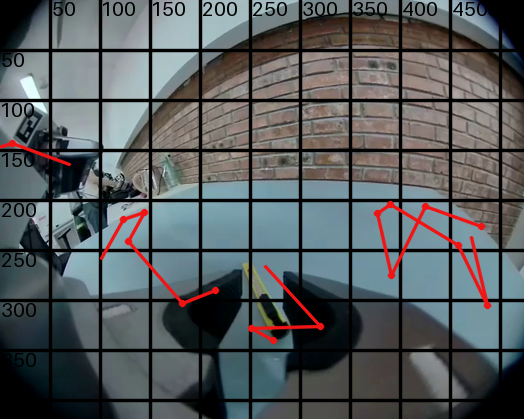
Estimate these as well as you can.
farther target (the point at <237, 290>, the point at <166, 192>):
the point at <166, 192>
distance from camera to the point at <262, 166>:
0.597 m
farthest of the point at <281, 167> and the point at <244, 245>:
the point at <281, 167>
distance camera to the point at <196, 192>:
0.620 m
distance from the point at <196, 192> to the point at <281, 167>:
0.430 m
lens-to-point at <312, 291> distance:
0.067 m
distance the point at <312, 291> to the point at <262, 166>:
0.586 m
